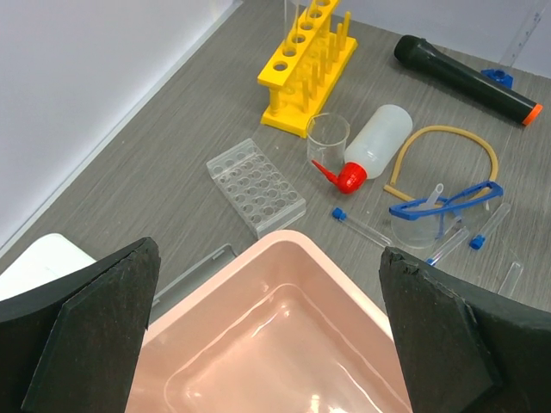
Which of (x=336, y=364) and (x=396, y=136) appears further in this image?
(x=396, y=136)

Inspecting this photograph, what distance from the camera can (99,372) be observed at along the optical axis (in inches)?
3.89

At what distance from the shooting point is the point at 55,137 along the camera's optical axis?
0.537 metres

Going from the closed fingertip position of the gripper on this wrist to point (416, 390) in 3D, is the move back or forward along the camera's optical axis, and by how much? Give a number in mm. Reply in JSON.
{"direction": "back", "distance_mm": 39}

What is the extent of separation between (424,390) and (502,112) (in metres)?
0.592

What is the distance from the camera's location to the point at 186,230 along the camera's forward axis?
51.2 cm

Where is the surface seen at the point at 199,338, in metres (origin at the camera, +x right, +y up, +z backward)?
(-0.076, -0.131, -0.369)

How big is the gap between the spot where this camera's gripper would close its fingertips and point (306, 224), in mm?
360

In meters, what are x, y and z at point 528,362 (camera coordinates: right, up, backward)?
(0.043, -0.027, -0.063)

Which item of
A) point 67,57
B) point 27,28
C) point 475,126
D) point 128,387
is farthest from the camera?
point 475,126

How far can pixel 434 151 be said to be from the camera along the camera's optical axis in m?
0.552

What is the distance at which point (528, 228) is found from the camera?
48.5 cm

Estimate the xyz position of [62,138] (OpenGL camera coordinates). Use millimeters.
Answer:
(-316, 100, -549)

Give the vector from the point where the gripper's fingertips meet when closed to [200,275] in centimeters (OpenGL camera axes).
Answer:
(-6.7, -4.5, -19.4)

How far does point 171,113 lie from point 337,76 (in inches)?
11.25

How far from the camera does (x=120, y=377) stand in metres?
0.113

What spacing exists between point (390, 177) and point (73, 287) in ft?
1.620

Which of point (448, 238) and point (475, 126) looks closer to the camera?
point (448, 238)

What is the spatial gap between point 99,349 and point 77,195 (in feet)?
1.700

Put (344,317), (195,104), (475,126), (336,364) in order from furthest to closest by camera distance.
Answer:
(195,104) → (475,126) → (336,364) → (344,317)

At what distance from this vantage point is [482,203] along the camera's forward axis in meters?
0.506

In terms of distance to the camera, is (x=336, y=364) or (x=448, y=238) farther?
(x=448, y=238)

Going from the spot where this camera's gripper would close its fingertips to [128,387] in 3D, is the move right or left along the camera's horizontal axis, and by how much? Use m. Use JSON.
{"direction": "left", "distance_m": 0.044}

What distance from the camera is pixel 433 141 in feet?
1.843

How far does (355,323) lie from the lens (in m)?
0.339

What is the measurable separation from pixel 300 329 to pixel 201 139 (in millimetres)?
327

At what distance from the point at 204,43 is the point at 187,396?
59.7 centimetres
